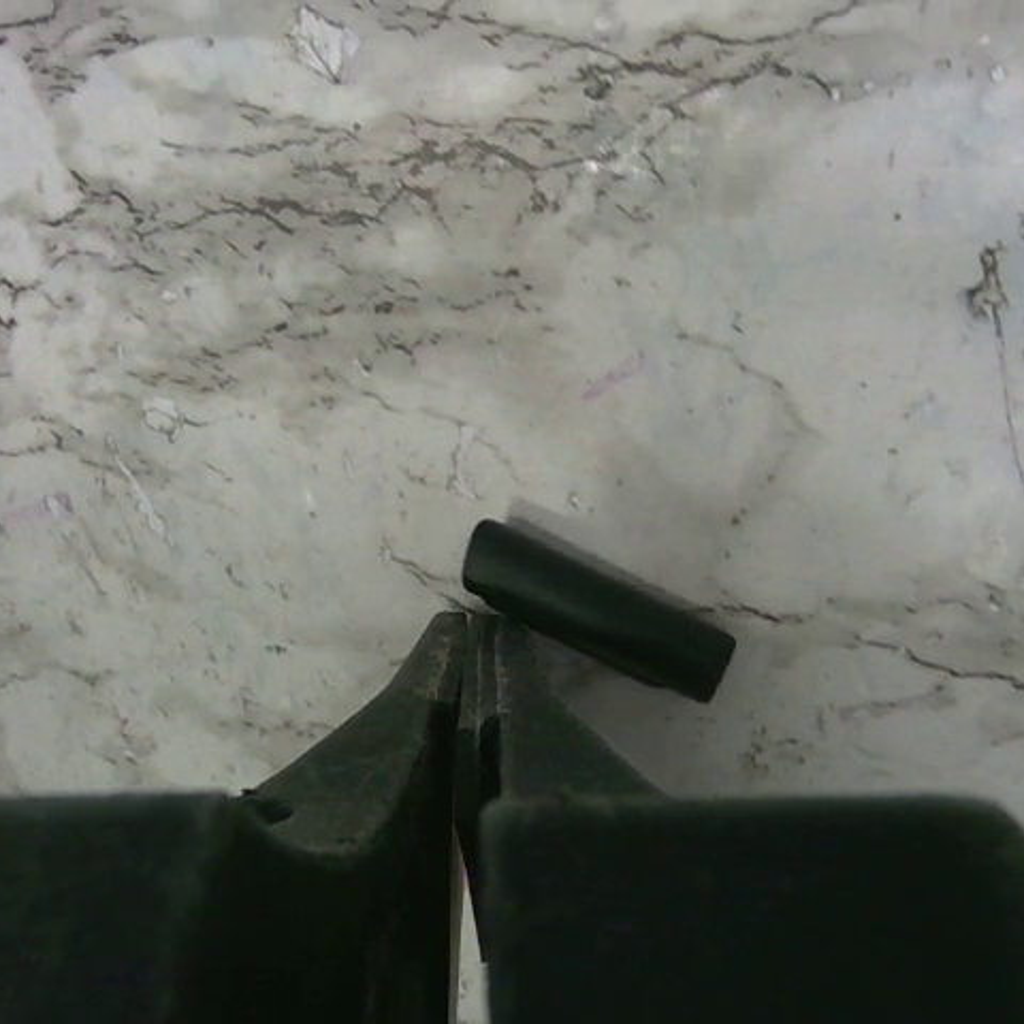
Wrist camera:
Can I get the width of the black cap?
13 mm
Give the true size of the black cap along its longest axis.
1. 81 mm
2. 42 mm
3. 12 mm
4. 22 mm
2
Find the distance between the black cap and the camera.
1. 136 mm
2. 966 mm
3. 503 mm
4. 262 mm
1
